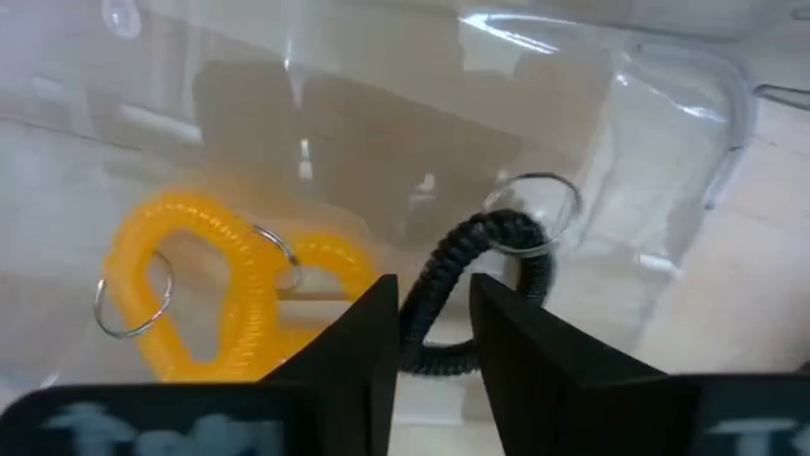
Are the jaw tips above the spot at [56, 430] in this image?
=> Yes.
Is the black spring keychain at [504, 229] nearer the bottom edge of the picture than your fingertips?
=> No.
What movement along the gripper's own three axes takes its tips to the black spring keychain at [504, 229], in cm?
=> You'd move 1.9 cm to the right, 1.3 cm up and 1.6 cm forward.
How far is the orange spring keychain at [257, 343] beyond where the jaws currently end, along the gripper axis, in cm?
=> I'd say 0.7 cm.
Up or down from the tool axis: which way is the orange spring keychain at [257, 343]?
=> In the gripper's frame, the vertical direction toward the orange spring keychain at [257, 343] is down.
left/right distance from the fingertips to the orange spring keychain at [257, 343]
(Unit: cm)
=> About 5.4 cm to the left, I think.
